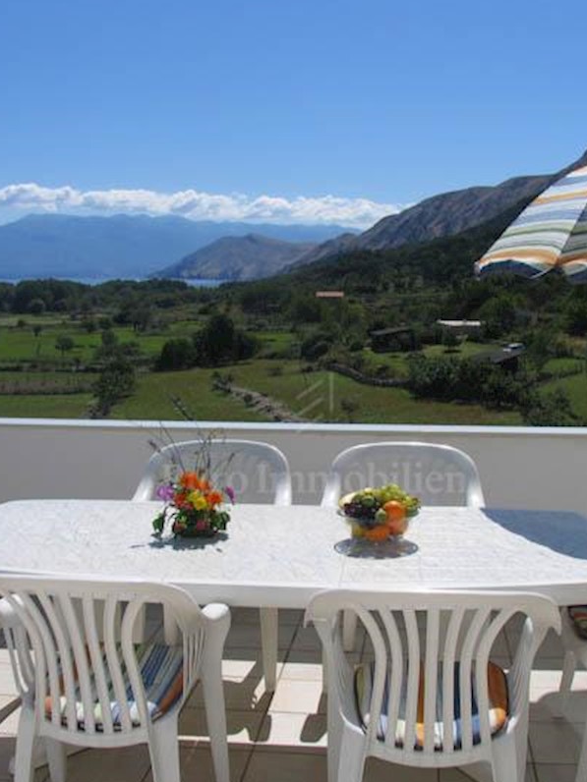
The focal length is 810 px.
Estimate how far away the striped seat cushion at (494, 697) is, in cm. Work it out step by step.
Edges: (355, 708), (511, 705)
Real size ≈ 38.5 cm
Size in the image = √((511 - 355)² + (708 - 705)²) = 156 px
Depth = focal length · real size / size in the image = 810 · 38.5 / 156 = 199.9 cm
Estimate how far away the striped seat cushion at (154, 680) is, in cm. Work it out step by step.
Edges: (75, 699), (182, 674)
Real size ≈ 28.7 cm
Size in the image = √((182 - 75)² + (699 - 674)²) = 110 px
Depth = focal length · real size / size in the image = 810 · 28.7 / 110 = 211.3 cm
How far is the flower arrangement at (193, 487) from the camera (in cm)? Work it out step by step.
Edges: (206, 435), (206, 541)
Real size ≈ 32.6 cm
Size in the image = 541 - 435 = 106 px
Depth = focal length · real size / size in the image = 810 · 32.6 / 106 = 249.1 cm
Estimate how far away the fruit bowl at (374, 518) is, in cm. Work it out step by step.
Edges: (338, 506), (421, 507)
Real size ≈ 24.4 cm
Size in the image = √((421 - 338)² + (507 - 506)²) = 83 px
Depth = focal length · real size / size in the image = 810 · 24.4 / 83 = 238.1 cm
